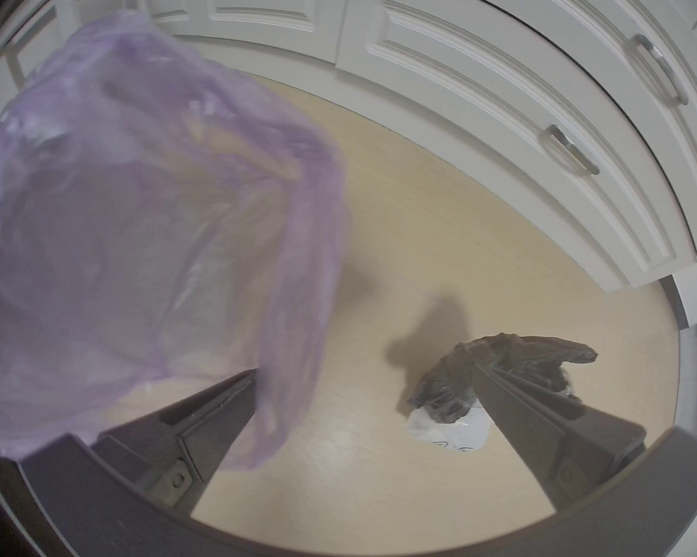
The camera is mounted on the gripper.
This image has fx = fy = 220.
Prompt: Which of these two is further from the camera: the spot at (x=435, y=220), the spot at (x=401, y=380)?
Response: spot at (x=435, y=220)

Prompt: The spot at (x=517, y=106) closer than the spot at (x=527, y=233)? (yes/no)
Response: Yes

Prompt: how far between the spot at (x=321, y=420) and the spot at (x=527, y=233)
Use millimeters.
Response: 461

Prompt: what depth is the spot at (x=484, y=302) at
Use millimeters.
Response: 288

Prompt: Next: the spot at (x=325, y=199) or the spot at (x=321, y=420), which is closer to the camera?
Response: spot at (x=321, y=420)

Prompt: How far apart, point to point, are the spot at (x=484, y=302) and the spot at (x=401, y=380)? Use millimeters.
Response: 167

